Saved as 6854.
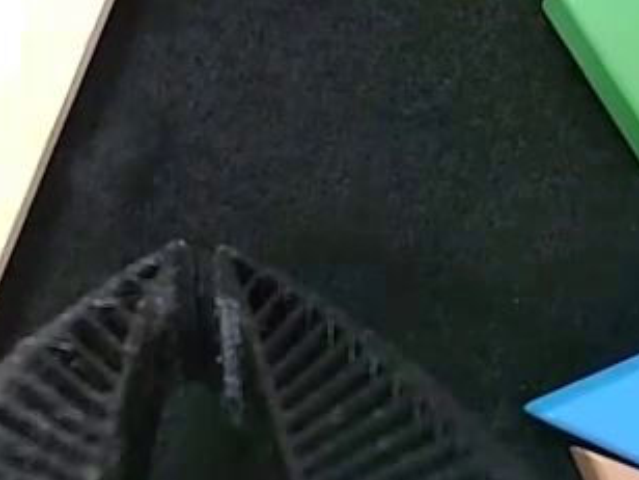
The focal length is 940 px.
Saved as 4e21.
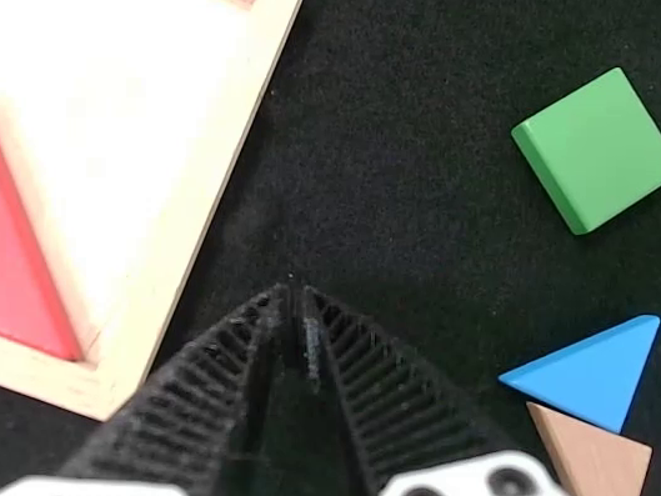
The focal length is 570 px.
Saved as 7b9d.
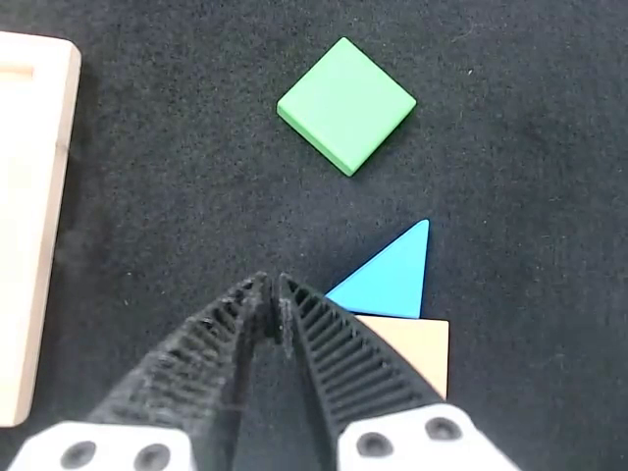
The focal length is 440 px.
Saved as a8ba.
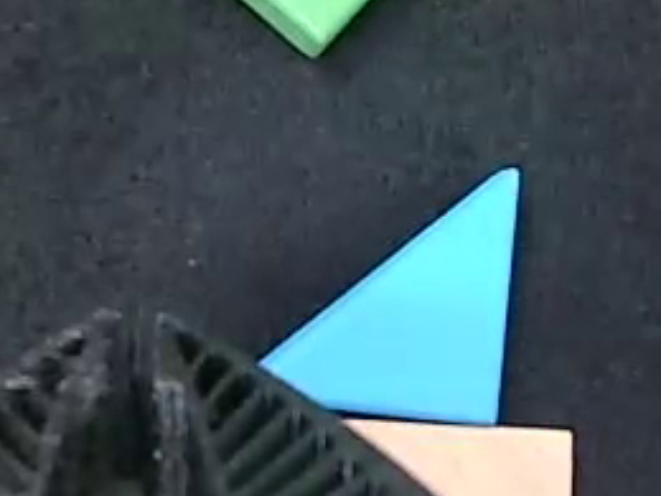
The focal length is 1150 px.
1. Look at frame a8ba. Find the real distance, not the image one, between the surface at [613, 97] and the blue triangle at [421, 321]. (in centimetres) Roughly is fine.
roughly 5 centimetres
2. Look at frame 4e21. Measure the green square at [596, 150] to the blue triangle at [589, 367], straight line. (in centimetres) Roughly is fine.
roughly 6 centimetres
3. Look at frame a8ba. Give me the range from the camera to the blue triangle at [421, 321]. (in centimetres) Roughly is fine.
roughly 15 centimetres
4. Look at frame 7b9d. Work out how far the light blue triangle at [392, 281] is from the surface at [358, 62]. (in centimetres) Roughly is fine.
roughly 8 centimetres
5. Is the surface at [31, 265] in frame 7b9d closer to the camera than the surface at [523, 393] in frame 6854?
yep
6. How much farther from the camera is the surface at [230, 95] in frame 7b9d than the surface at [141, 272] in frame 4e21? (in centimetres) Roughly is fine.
2 centimetres
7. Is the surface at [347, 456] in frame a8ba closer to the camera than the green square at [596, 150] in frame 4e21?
yep
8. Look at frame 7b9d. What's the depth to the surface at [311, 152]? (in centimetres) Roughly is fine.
roughly 16 centimetres
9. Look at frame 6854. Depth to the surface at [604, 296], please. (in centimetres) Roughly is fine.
roughly 17 centimetres
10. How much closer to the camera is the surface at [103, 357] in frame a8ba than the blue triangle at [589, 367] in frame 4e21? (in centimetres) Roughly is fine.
3 centimetres
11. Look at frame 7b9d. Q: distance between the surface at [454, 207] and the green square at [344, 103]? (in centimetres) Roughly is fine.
roughly 6 centimetres
